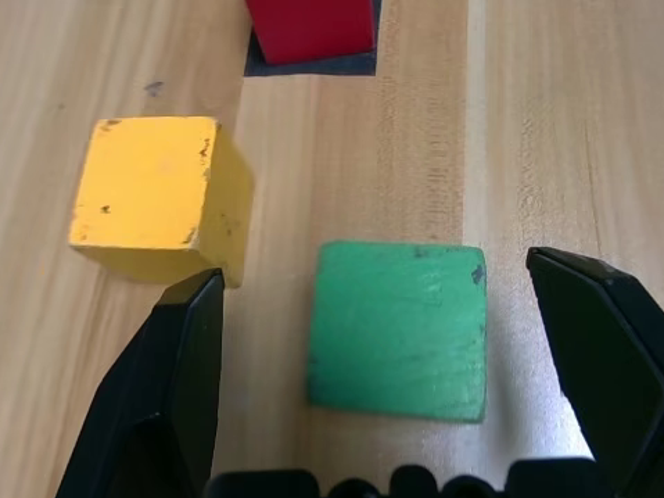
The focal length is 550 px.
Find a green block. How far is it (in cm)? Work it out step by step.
Position in the image: (397, 330)
Edges: (310, 325), (485, 335)
Size in the image = √((485 − 310)² + (335 − 325)²) = 175 px
True size ≈ 4.2 cm
Depth = focal length × true size / size in the image = 550 × 4.2 / 175 = 13.2 cm
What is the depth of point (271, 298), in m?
0.176
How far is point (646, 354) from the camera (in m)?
0.079
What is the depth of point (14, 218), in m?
0.198
